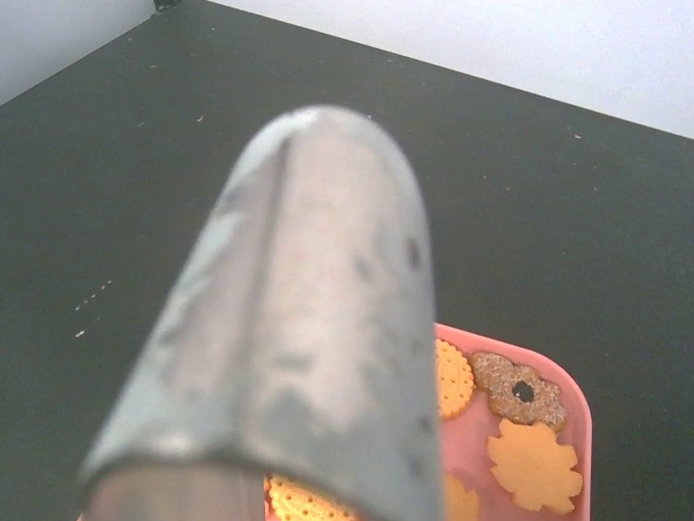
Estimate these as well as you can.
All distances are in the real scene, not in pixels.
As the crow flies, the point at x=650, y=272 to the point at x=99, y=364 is 354mm.
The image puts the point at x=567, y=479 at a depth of 230mm.
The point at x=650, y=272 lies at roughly 328mm from the camera.
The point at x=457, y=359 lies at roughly 268mm from the camera.
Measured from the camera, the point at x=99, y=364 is 270mm away.
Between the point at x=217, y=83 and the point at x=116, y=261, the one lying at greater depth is the point at x=217, y=83.
